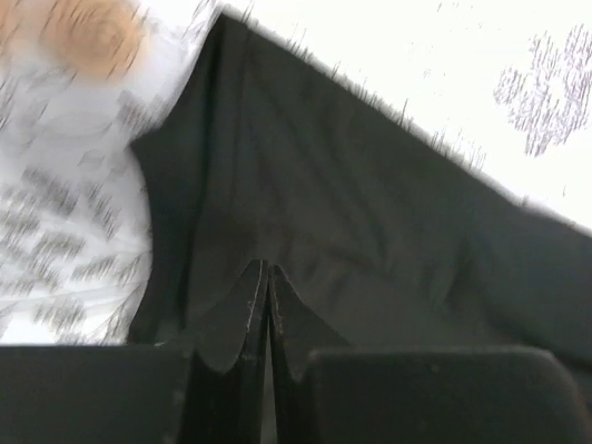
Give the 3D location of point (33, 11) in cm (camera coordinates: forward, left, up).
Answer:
(12.2, 7.7, 6.2)

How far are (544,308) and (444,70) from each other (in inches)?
5.67

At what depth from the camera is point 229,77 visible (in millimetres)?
144

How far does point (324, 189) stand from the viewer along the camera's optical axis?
0.558ft

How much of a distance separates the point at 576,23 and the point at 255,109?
0.125m

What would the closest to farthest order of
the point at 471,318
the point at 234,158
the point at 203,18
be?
1. the point at 203,18
2. the point at 234,158
3. the point at 471,318

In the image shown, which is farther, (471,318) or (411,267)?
(471,318)

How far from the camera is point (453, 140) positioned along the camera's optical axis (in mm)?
177

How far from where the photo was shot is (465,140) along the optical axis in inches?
7.02

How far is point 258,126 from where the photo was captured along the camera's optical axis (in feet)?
0.503

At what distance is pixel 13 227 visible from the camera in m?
0.148

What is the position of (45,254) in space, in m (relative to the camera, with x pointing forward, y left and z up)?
(0.155, 0.093, -0.012)

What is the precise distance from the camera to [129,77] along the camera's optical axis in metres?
0.136

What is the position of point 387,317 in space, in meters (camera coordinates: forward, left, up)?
(0.205, -0.042, -0.044)

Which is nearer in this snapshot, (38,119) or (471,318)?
(38,119)

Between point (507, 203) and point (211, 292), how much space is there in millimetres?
134

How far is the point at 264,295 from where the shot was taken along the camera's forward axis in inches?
4.38

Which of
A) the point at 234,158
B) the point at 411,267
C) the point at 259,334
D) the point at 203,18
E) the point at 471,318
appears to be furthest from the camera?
the point at 471,318

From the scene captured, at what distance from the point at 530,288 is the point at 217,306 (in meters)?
0.183

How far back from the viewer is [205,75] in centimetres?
14.1

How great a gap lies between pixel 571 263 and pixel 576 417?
22.5 cm

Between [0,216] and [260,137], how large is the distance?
9.5cm

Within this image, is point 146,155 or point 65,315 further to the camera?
point 65,315
